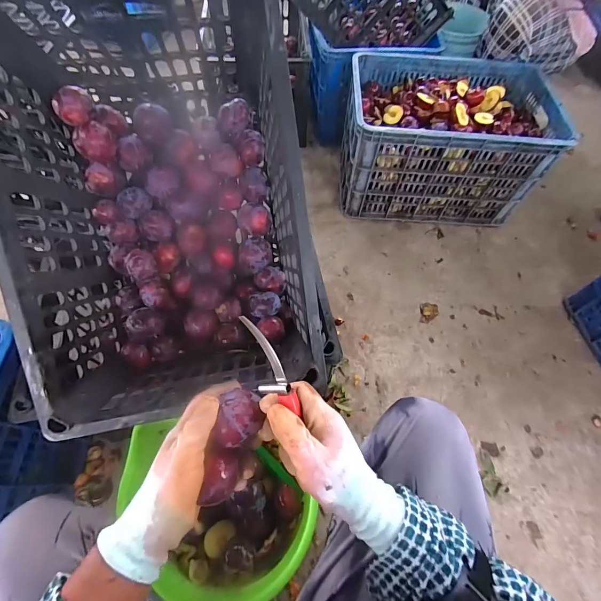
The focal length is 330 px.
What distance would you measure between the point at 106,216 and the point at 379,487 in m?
0.55

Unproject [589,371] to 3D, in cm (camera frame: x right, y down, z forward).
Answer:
(72.0, 17.6, 81.6)

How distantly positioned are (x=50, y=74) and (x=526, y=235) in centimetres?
121.3

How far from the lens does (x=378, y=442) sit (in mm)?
402

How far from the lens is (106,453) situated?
0.70 m

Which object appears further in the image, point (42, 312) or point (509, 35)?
point (509, 35)

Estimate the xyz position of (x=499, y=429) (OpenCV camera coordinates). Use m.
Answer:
(0.453, 0.294, 0.747)

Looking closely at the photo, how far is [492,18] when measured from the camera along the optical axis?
2.771ft

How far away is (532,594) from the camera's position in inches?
10.60

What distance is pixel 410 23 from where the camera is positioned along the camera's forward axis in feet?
3.19

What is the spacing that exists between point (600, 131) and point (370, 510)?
1.82 m

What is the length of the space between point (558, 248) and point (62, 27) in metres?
1.25

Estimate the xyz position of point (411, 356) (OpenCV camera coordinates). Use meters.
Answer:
(0.281, 0.143, 0.832)

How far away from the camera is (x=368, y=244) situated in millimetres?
1015

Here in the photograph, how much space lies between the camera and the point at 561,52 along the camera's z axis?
3.232 ft

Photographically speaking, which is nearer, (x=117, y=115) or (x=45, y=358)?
(x=45, y=358)

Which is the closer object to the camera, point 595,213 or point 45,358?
point 45,358

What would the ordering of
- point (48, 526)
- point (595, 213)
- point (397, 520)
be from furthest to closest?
point (595, 213) → point (48, 526) → point (397, 520)

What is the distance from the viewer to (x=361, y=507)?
276 mm

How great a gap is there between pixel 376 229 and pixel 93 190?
0.78 m

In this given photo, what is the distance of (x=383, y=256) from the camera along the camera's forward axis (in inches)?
39.17

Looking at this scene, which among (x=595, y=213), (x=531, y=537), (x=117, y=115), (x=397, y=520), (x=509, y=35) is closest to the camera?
(x=397, y=520)

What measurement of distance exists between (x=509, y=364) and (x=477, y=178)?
50.4 centimetres
